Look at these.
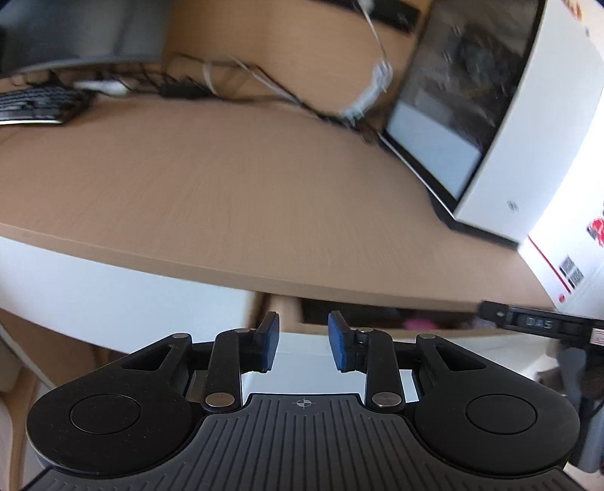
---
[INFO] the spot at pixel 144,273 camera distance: 182 millimeters
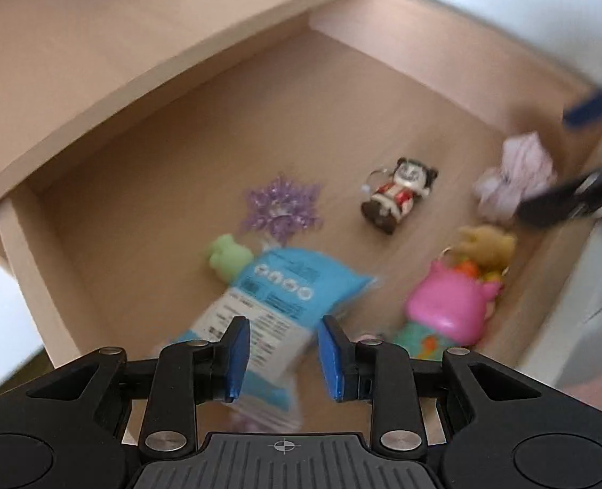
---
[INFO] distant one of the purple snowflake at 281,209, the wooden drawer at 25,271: The purple snowflake
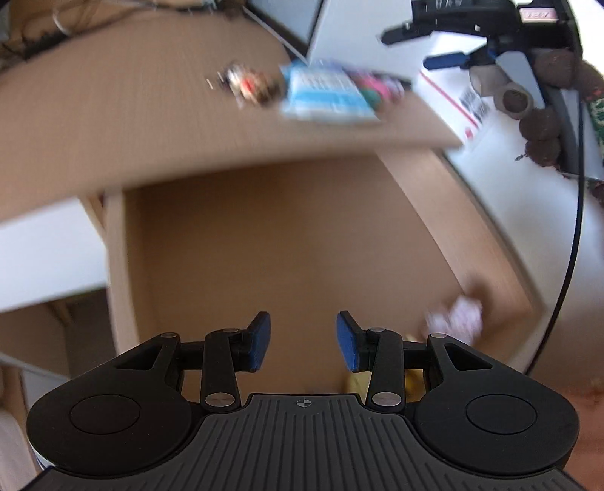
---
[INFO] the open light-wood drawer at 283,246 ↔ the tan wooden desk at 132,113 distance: 218 millimeters
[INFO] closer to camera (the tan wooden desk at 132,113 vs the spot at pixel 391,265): The tan wooden desk at 132,113
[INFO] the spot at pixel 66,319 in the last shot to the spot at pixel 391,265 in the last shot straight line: 1054 millimeters
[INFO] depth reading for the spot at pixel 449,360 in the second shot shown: 92 millimeters
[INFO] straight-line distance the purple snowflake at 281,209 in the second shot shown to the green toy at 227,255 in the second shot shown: 60 millimeters
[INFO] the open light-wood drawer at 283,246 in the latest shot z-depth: 322 millimeters
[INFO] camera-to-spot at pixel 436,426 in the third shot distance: 50 millimeters
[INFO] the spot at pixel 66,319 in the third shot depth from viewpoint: 749 millimeters
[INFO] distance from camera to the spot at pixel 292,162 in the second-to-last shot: 327 millimeters
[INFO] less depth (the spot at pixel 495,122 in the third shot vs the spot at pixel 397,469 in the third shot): The spot at pixel 397,469 in the third shot
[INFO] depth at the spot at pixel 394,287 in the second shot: 269 millimeters
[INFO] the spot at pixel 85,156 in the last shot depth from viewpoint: 178 millimeters
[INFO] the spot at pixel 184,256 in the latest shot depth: 286 millimeters
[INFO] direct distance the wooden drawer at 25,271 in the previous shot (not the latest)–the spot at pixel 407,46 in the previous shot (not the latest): 384 millimeters
